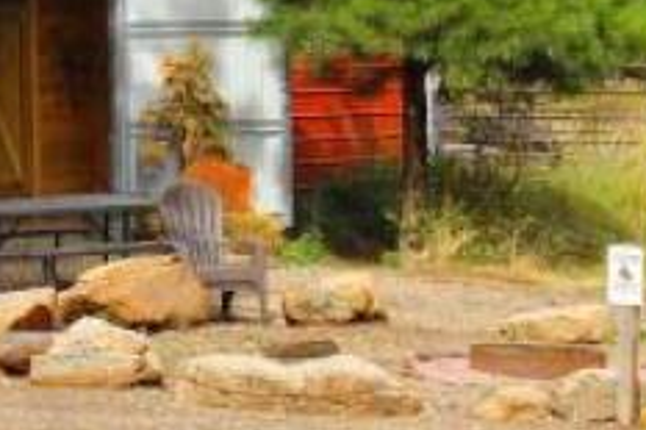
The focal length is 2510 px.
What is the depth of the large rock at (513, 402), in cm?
1192.2
